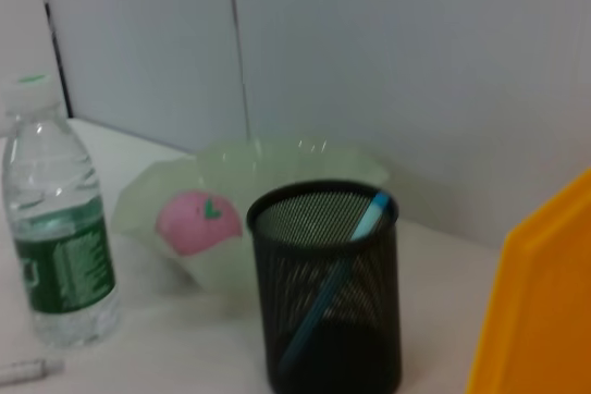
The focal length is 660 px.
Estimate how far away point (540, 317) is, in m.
0.29
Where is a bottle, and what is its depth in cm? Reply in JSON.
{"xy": [52, 200], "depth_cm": 41.0}
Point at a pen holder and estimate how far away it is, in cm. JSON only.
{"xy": [302, 223], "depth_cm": 40.2}
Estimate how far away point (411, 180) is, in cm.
55.0
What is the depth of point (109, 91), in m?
0.89
